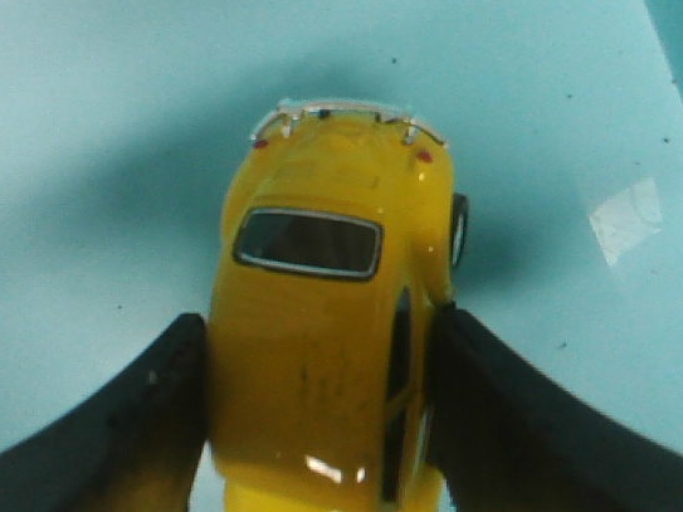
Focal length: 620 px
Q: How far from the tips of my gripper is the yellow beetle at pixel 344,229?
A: 3.3cm in a straight line.
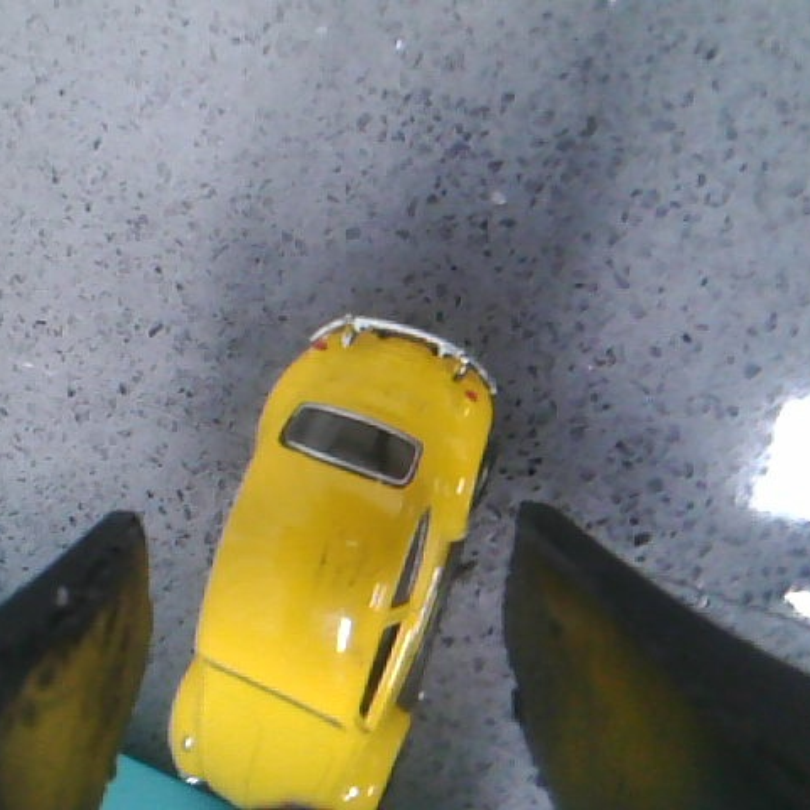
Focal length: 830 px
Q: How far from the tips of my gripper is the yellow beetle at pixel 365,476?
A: 3.2cm in a straight line.
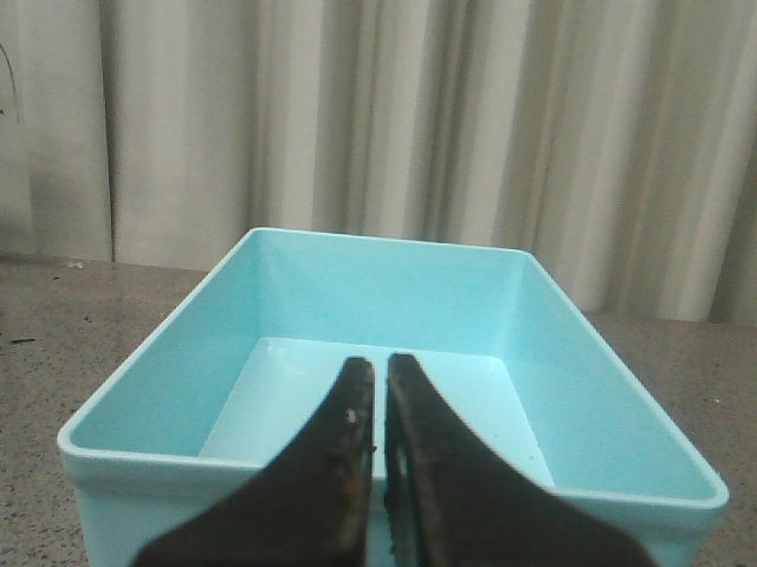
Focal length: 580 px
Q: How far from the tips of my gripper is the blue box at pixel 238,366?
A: 34.6cm in a straight line.
